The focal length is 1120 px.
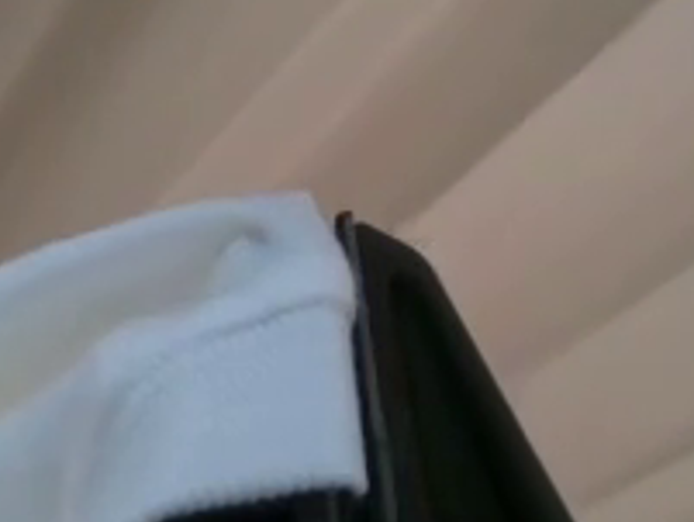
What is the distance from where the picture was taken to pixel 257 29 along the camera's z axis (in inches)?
26.83

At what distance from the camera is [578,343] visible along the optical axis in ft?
2.88

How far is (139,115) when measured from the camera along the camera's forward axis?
743 mm

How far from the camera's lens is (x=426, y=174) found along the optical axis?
756 millimetres

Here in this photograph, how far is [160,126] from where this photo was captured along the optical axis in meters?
0.75

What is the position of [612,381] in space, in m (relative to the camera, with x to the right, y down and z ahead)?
(0.207, 0.096, 0.908)

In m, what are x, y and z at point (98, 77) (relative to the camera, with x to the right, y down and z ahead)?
(-0.163, -0.119, 0.726)

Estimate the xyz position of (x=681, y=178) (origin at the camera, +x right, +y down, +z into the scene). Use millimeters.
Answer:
(210, -52, 741)

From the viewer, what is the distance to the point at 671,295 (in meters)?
0.82

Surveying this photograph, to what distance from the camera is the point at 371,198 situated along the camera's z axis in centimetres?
77.1

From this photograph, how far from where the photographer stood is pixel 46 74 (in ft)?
2.39

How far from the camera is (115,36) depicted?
0.70 metres
